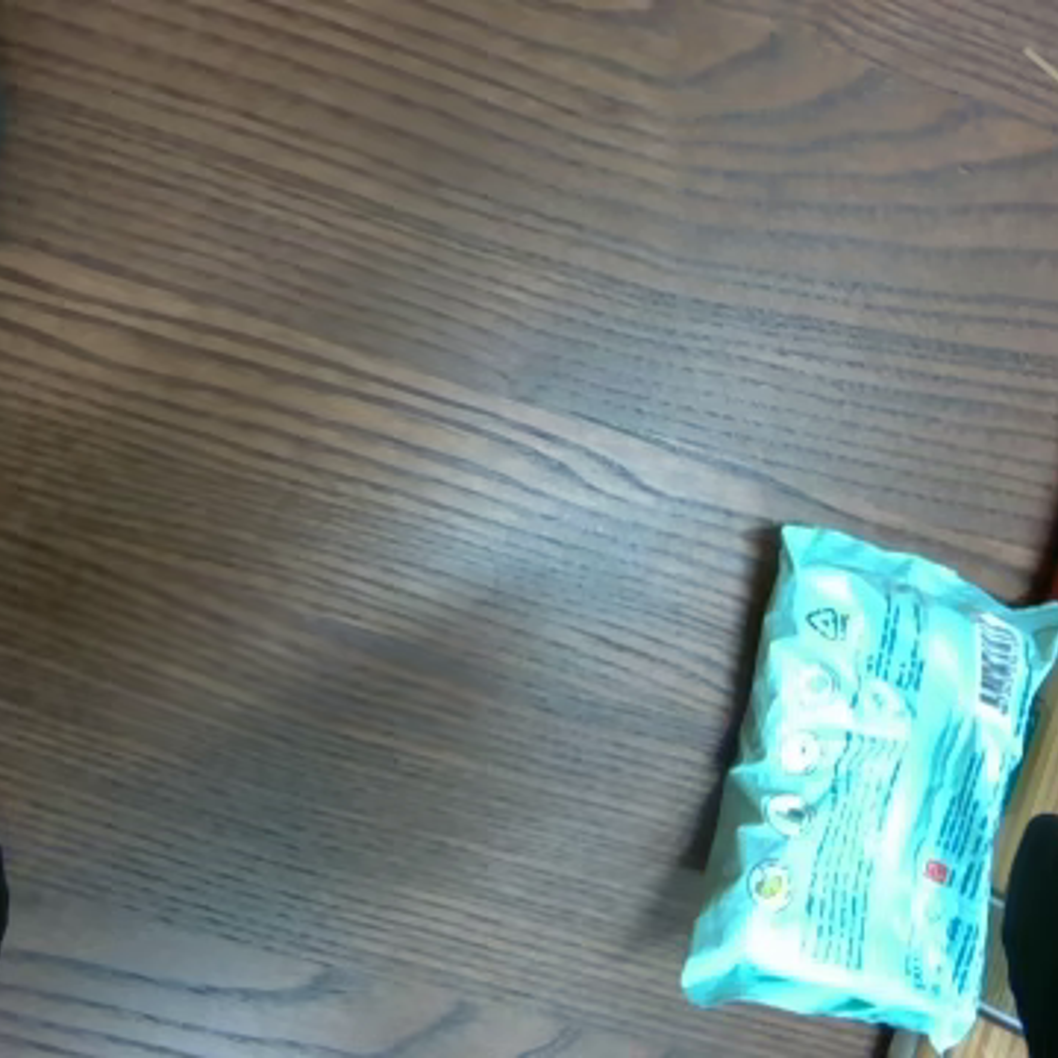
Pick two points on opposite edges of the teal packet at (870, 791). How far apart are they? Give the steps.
Real size ~ 6.8 cm
Opposite edges: (739, 762), (997, 820)
Size in the image = sqrt((997 - 739)**2 + (820 - 762)**2) = 264 px
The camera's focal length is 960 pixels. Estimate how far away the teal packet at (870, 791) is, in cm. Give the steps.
Depth = focal length * real size / size in the image = 960 * 6.8 / 264 = 24.7 cm
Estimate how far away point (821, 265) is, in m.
0.273
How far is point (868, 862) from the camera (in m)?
0.245
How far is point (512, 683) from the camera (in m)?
0.266
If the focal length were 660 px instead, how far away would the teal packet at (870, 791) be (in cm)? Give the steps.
Depth = focal length * real size / size in the image = 660 * 6.8 / 264 = 17.0 cm
